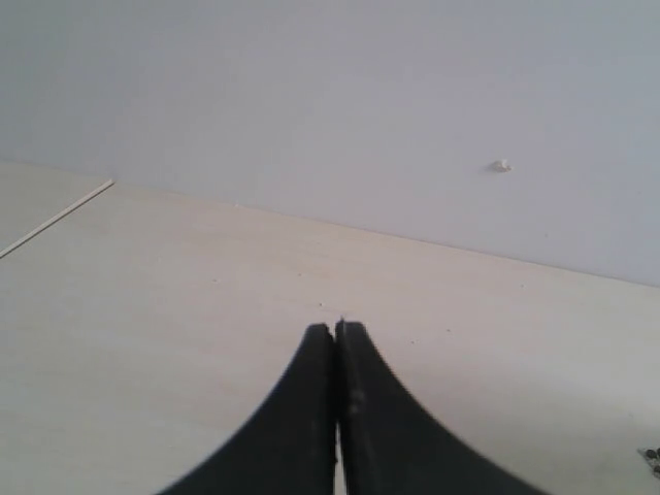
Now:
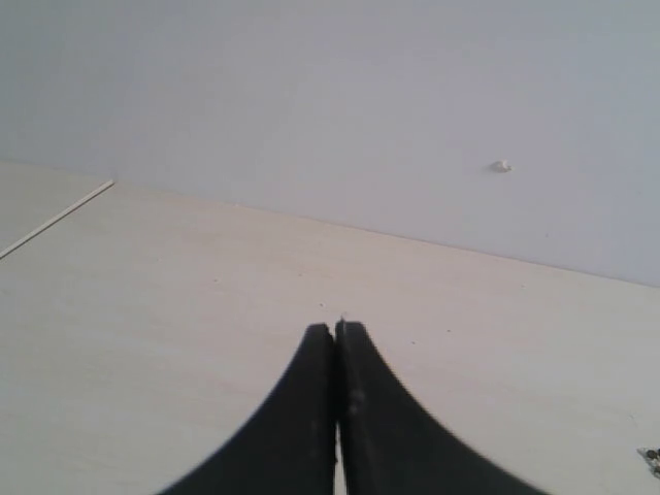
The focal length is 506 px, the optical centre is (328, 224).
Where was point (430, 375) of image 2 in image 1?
[430, 375]
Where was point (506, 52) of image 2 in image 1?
[506, 52]
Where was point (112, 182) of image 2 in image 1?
[112, 181]
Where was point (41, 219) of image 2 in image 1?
[41, 218]
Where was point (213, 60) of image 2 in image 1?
[214, 60]
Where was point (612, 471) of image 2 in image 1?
[611, 471]
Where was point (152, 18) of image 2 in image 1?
[152, 17]
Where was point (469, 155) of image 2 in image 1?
[469, 155]
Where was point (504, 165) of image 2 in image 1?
[504, 165]
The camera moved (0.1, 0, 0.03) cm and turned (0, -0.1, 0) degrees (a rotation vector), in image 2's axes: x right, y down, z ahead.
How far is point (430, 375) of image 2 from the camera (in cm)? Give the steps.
Match in image 1: (430, 375)
Lens distortion: small
Without the rotation = (430, 375) rotated by (0, 0.1, 0) degrees = (431, 375)
Disparity in x = 431 - 430 = 1 px, too small to triangulate
Estimated depth: about 46.1 cm
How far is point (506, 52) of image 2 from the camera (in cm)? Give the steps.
Match in image 1: (506, 52)
Lens distortion: small
Without the rotation = (506, 52) rotated by (0, 0.1, 0) degrees = (507, 52)
Disparity in x = 507 - 506 = 1 px, too small to triangulate
Estimated depth: about 55.4 cm
